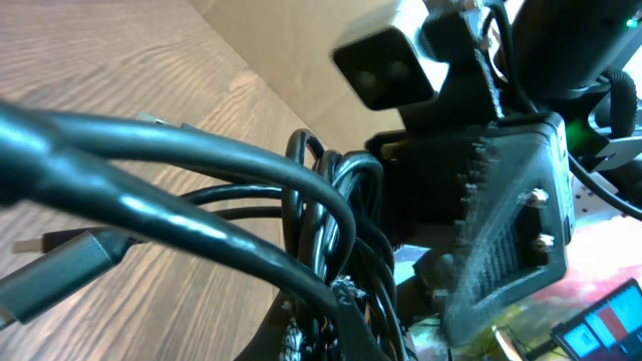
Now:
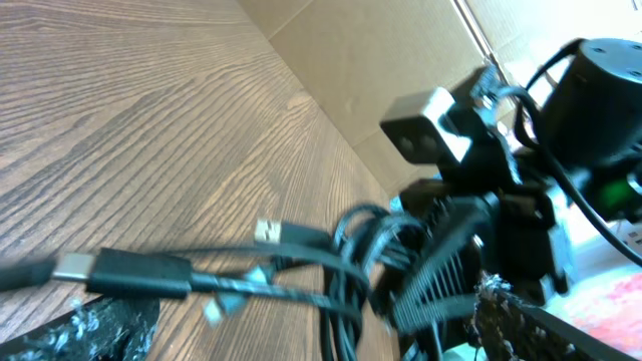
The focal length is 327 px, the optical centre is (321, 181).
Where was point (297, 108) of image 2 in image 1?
[241, 89]
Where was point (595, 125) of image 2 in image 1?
moved
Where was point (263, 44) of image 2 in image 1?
[195, 21]
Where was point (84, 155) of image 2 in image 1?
out of view
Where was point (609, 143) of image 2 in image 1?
moved
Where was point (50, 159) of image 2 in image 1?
out of view
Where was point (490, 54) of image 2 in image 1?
hidden
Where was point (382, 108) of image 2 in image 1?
[334, 81]
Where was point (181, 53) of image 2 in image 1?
[84, 35]
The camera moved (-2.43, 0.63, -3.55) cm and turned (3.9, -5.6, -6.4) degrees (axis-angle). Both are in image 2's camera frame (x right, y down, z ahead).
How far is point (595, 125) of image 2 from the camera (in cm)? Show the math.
Same point in image 1: it moved, so can't triangulate
Depth: about 19.1 cm
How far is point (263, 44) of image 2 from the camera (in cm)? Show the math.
Same point in image 1: (195, 21)
Lens distortion: small
Without the rotation = (195, 21) rotated by (-3.9, 5.6, 6.4) degrees = (250, 41)
Shift in x = 250 - 263 = -13 px
Pixels from centre = 250 - 321 = -71 px
Depth = (focal length * move right - pixels from centre * move ahead) / shift = (327 * (-2.43) - (-71) * (-3.55)) / (-13) = (-794.61 - 252.05) / (-13) = -1046.66 / (-13) = 80.5 cm
